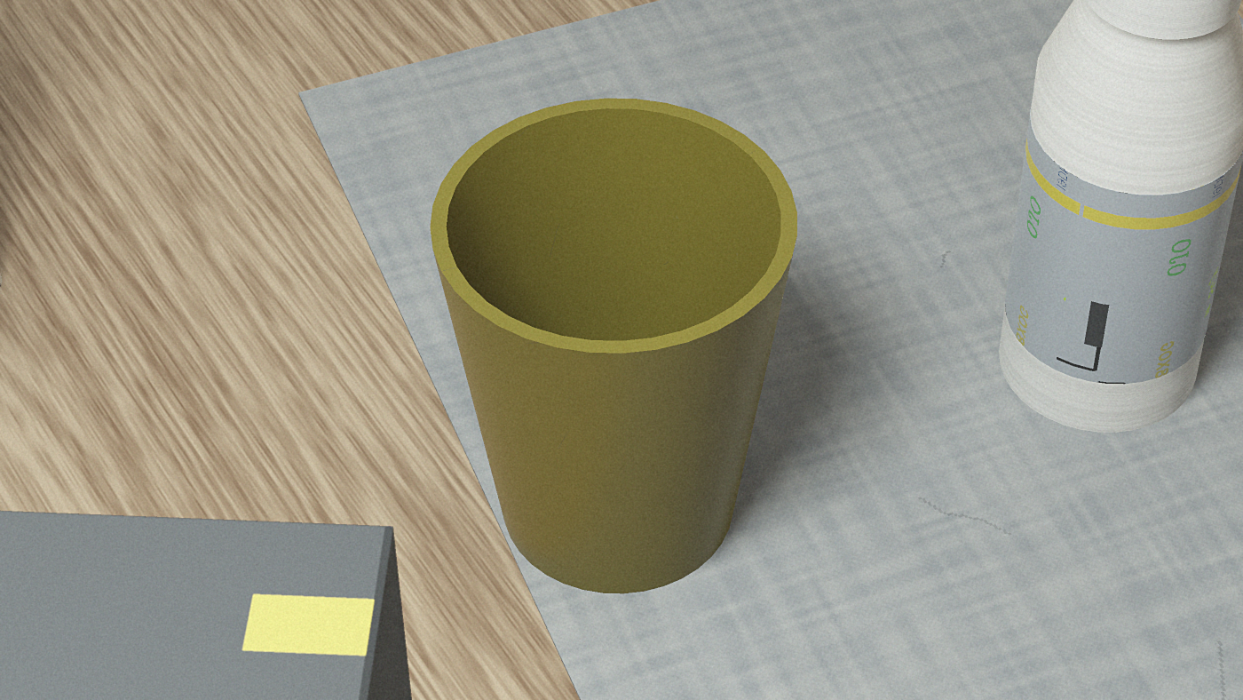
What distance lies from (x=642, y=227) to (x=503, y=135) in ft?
0.125

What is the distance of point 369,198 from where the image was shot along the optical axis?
62.4 cm

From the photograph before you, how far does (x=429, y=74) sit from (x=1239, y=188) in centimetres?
19.1

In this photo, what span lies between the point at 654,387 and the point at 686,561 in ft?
0.212

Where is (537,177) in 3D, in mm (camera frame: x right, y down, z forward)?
(-16, -33, 529)

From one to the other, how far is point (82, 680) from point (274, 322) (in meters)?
0.305

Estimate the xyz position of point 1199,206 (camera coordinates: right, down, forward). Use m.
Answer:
(0.112, -0.028, 0.529)

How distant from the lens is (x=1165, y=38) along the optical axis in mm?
503

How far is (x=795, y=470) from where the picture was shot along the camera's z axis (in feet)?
1.858

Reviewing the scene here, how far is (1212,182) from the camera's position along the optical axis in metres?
0.526

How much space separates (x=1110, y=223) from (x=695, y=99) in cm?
14.3

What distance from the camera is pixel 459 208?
1.678 ft

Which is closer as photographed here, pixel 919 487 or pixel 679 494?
pixel 679 494

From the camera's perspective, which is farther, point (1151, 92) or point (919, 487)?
point (919, 487)

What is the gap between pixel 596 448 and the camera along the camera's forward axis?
50.3 centimetres

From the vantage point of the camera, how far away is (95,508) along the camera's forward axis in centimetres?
56.2

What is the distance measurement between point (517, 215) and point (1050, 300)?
4.35 inches

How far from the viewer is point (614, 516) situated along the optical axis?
20.54 inches

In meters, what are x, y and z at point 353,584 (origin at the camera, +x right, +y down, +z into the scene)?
(-0.030, 0.026, 0.305)

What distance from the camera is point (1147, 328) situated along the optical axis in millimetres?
550
